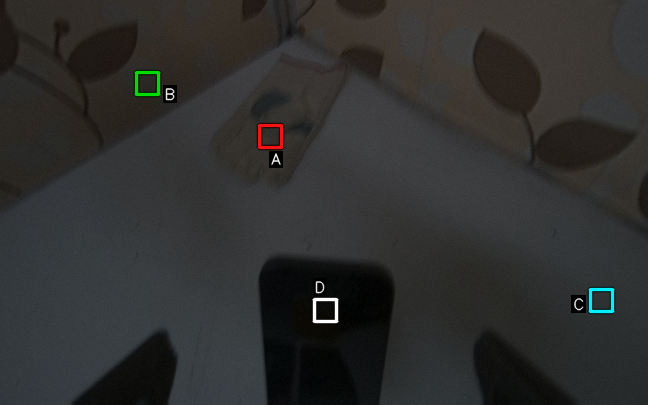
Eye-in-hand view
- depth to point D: 7.0 inches
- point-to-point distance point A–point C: 16.7 inches
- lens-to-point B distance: 19.6 inches
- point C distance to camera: 13.0 inches
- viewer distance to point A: 17.2 inches
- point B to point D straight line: 19.9 inches
